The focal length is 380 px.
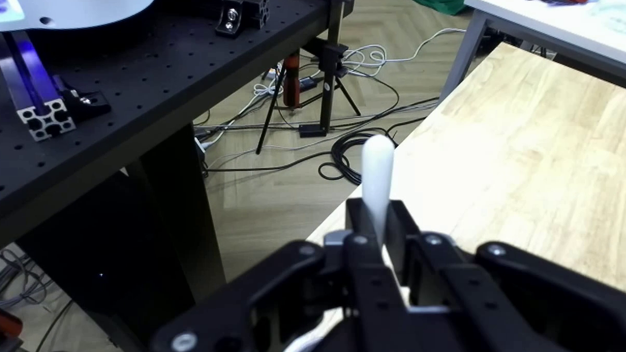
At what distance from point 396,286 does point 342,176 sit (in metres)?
1.390

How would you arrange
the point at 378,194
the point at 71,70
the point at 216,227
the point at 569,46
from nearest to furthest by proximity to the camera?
the point at 378,194
the point at 71,70
the point at 569,46
the point at 216,227

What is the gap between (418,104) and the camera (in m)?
1.842

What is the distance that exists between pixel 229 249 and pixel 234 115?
2.215 ft

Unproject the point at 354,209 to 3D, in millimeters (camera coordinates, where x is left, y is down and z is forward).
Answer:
(-17, 14, 157)

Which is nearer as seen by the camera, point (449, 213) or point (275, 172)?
point (449, 213)

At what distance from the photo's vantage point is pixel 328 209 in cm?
136.5

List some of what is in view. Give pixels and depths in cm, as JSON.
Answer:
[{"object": "white handle", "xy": [377, 170], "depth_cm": 15.5}]

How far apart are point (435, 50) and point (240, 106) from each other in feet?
3.950

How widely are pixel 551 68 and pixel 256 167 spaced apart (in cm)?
100.1

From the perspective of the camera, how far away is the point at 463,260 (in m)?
0.115

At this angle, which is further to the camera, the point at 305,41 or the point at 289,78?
the point at 289,78

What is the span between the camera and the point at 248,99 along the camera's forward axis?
174.9cm

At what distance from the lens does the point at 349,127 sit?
168.1 cm

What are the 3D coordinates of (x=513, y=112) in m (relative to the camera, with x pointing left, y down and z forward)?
(-0.365, -0.116, 0.697)

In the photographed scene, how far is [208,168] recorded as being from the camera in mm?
1452

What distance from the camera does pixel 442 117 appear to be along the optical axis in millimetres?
672

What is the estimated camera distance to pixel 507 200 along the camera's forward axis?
55.3 cm
